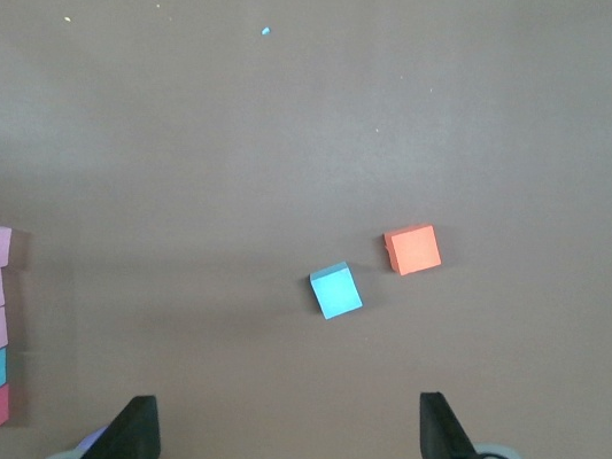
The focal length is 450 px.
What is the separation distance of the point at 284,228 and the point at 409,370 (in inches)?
12.02

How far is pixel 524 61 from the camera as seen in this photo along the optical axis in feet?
2.187

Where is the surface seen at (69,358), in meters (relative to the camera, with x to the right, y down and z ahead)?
(-0.377, 0.206, 0.710)

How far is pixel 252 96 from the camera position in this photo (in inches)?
26.48

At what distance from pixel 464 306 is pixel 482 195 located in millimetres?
179

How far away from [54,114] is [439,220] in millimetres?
606

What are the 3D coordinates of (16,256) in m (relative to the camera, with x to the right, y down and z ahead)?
(-0.448, 0.042, 0.696)

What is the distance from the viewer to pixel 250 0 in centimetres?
66.0

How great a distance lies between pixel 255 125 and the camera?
0.677 m

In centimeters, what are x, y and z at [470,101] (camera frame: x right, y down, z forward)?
(25.1, -19.6, 67.2)

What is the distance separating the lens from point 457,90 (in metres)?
0.671

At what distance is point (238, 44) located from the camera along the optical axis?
0.666 meters

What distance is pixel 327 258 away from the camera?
695mm

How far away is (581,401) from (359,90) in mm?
625

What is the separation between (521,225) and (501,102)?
0.193 meters

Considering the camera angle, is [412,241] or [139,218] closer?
[412,241]

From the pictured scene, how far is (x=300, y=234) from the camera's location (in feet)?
2.269

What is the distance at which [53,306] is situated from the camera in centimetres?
70.3

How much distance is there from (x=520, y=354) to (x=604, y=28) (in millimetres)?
523

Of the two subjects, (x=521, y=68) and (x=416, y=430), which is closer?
(x=521, y=68)

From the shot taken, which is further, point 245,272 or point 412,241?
point 245,272
